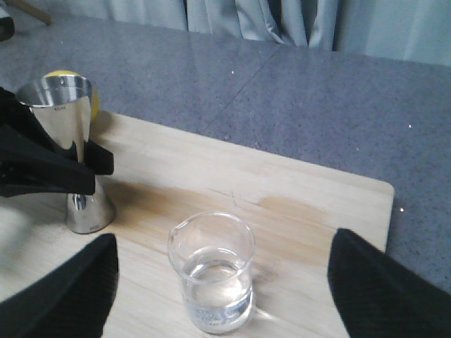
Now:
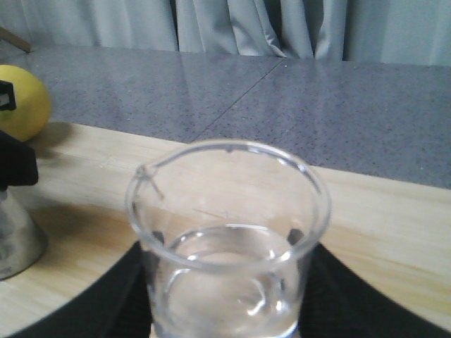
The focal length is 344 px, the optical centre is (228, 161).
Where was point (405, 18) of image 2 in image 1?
[387, 17]
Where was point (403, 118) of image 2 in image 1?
[369, 115]
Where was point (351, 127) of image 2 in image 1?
[327, 122]
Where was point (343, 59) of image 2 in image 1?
[332, 49]
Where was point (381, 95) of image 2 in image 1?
[357, 91]
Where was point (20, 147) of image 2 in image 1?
[105, 153]
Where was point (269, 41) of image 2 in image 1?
[269, 29]
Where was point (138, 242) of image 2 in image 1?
on the gripper
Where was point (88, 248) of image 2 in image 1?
[144, 214]
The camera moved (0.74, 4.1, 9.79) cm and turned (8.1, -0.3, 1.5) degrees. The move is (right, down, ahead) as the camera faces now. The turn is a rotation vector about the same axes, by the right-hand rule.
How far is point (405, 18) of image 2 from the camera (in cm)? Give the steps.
Same point in image 1: (387, 17)
Lens distortion: small
With the camera's turn undone = (387, 17) rotated by (-8.1, 0.3, -1.5) degrees = (379, 67)
Shift in y = 67 - 18 = 49 px
Pixels from centre = 67 - 161 = -94 px
Depth = (focal length × move down - pixels from centre × move ahead) / shift = (344 × 4.1 - (-94) × 9.79) / 49 = (1410.4 - (-920.26)) / 49 = 2330.66 / 49 = 47.6 cm
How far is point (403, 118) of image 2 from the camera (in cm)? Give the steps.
Same point in image 1: (369, 115)
Lens distortion: small
With the camera's turn undone = (369, 115) rotated by (-8.1, 0.3, -1.5) degrees = (369, 160)
Shift in y = 160 - 118 = 42 px
Pixels from centre = 160 - 161 = -1 px
Depth = (focal length × move down - pixels from centre × move ahead) / shift = (344 × 4.1 - (-1) × 9.79) / 42 = (1410.4 - (-9.79)) / 42 = 1420.19 / 42 = 33.8 cm
